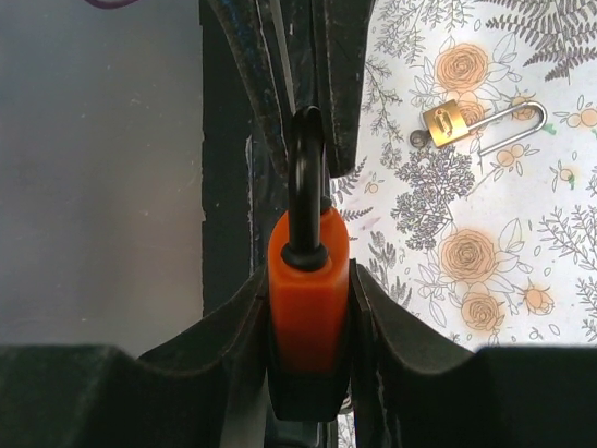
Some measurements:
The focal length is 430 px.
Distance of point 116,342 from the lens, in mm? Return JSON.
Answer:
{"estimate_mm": 454}
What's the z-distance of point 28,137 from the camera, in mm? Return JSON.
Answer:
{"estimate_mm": 547}
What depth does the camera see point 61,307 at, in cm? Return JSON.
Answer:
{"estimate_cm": 49.4}
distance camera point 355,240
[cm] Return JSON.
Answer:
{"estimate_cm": 35.1}
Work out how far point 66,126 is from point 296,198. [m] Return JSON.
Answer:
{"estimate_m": 0.519}
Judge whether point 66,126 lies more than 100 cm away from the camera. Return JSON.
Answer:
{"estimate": false}
